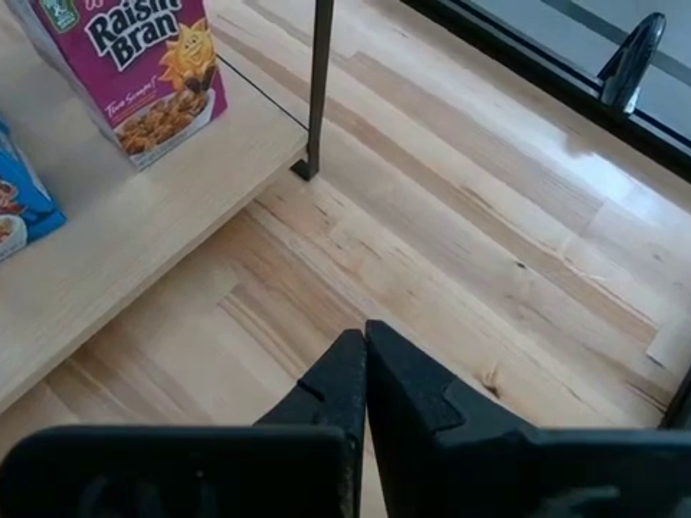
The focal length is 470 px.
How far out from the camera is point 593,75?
385 millimetres

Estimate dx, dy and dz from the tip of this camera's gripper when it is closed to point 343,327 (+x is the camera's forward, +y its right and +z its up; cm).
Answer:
(19.6, -0.6, -2.5)

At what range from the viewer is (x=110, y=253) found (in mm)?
261

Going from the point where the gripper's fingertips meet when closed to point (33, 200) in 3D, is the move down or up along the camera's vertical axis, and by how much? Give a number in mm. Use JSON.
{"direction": "up", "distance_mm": 50}

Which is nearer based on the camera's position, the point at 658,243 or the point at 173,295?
the point at 173,295

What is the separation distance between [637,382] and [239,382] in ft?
0.832

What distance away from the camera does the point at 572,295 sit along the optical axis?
12.92 inches

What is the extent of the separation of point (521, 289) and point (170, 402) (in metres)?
0.240

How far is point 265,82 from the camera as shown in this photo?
1.223 ft

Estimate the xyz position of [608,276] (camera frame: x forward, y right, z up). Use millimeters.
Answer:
(336, 182, -13)

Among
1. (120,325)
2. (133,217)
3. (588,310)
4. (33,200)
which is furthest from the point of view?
(588,310)

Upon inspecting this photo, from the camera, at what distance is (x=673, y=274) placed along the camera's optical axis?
0.341 m

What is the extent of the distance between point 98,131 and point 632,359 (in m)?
0.377

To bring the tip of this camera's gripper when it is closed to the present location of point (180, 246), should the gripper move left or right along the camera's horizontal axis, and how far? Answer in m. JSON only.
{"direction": "left", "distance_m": 0.100}

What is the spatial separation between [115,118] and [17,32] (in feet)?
0.759

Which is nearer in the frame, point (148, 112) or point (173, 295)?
point (148, 112)

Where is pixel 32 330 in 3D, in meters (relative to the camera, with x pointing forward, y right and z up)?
(0.241, -0.170, -0.039)

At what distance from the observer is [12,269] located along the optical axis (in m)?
0.252

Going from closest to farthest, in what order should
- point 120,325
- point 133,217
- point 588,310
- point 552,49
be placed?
point 133,217
point 120,325
point 588,310
point 552,49

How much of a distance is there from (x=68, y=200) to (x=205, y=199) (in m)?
0.082

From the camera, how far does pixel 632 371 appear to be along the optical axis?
1.023ft

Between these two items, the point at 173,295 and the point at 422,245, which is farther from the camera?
the point at 422,245

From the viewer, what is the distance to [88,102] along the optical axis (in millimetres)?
239

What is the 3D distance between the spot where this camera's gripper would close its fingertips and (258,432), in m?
0.074

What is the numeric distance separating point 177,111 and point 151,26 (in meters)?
0.057

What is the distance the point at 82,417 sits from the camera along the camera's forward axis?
0.269 metres

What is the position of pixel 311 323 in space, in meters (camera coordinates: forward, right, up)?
(0.305, -0.023, -0.042)
